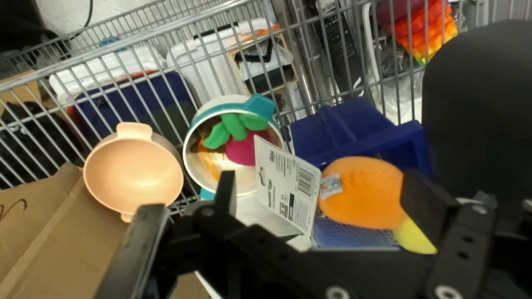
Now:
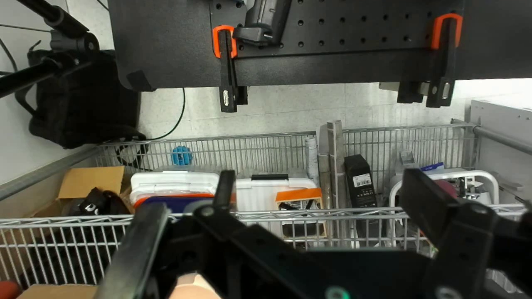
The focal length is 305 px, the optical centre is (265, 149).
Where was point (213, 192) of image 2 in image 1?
[152, 67]
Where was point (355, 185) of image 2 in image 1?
[320, 12]
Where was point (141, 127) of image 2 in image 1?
[49, 25]
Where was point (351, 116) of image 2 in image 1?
out of view
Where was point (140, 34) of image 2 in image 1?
out of view
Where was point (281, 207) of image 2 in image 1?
[238, 60]
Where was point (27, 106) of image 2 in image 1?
out of view
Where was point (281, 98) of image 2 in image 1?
out of view
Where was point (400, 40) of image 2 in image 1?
out of view
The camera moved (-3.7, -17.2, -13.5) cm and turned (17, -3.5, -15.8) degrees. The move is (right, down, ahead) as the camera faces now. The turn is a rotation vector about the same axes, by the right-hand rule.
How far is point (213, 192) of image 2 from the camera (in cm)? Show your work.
Match in image 1: (152, 67)
Lens distortion: small
Without the rotation = (152, 67) rotated by (-17, 3.5, 15.8) degrees = (190, 136)
Shift in y = 136 - 192 = -56 px
Pixels from centre = 136 - 149 = -13 px
Depth = (focal length × move down - pixels from centre × move ahead) / shift = (305 × (-17.2) - (-13) × (-13.5)) / (-56) = (-5246 - 175.5) / (-56) = -5421.5 / (-56) = 96.8 cm
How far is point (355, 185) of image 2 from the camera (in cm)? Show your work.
Match in image 1: (320, 12)
Lens distortion: small
Without the rotation = (320, 12) rotated by (-17, 3.5, 15.8) degrees = (356, 129)
Shift in y = 129 - 185 = -56 px
Pixels from centre = 129 - 149 = -20 px
Depth = (focal length × move down - pixels from centre × move ahead) / shift = (305 × (-17.2) - (-20) × (-13.5)) / (-56) = (-5246 - 270) / (-56) = -5516 / (-56) = 98.5 cm
